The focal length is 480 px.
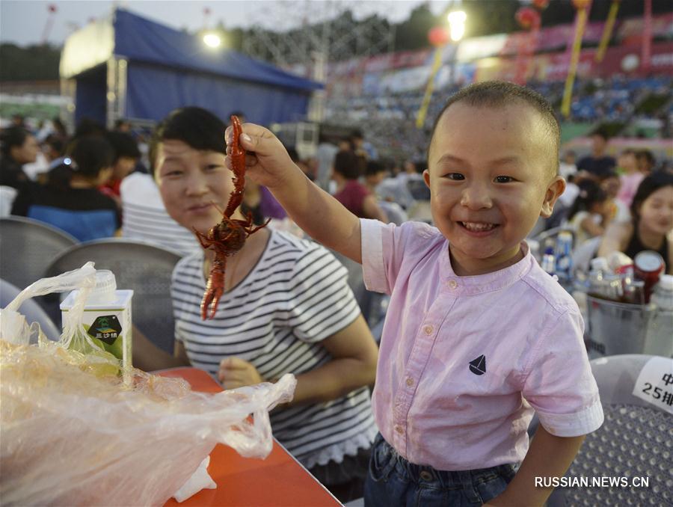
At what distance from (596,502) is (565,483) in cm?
8

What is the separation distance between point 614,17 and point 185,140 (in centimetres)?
2736

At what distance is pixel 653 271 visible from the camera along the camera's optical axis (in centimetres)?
172

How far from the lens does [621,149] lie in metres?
19.0

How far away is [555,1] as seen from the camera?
27.0 m

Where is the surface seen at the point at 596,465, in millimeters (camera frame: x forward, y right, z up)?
(1155, 627, -512)

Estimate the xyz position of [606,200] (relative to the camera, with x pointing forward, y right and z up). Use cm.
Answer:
(533, 301, 59)

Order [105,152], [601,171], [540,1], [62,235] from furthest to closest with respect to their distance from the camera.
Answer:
[540,1] > [601,171] > [105,152] > [62,235]

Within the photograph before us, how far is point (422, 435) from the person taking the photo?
108cm

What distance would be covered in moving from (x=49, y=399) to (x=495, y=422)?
0.87 meters

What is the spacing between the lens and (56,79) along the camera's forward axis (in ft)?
132

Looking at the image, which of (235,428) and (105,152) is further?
(105,152)

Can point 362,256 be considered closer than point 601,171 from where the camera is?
Yes

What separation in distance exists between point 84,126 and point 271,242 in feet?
17.5

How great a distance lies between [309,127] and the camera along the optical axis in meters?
13.8

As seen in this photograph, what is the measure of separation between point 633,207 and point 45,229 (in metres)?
3.55

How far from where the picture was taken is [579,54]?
76.0ft

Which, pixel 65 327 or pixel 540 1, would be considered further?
pixel 540 1

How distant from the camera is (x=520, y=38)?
25.7 meters

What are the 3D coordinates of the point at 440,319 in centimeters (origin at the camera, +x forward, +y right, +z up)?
(107, 23, -15)

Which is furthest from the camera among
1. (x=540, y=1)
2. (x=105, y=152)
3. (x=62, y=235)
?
(x=540, y=1)

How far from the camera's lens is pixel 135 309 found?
2.04 metres

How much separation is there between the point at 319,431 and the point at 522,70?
27.1 m
